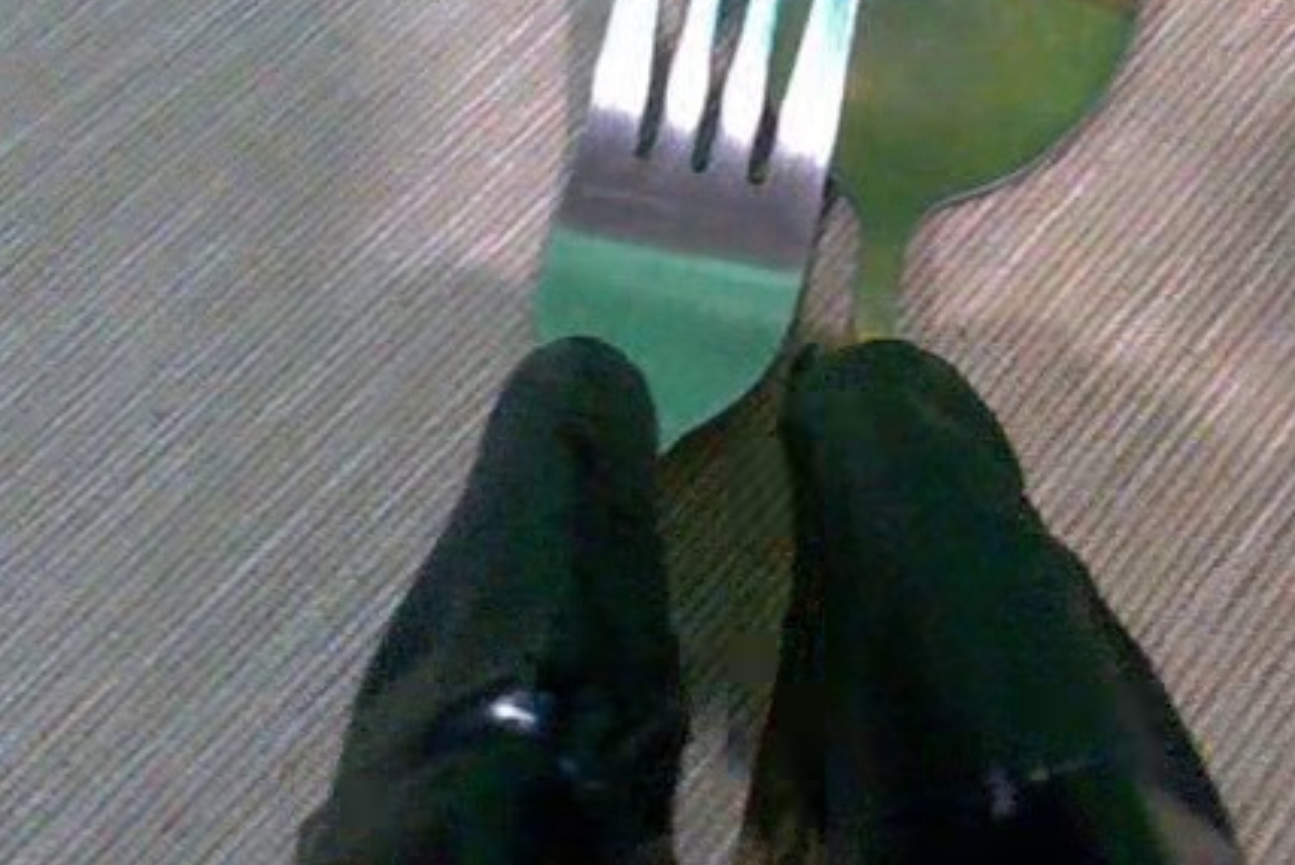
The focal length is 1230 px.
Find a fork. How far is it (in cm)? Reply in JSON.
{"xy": [686, 217], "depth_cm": 11.5}
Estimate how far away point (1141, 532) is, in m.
0.106
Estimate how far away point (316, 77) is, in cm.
13.0
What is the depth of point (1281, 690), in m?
0.100
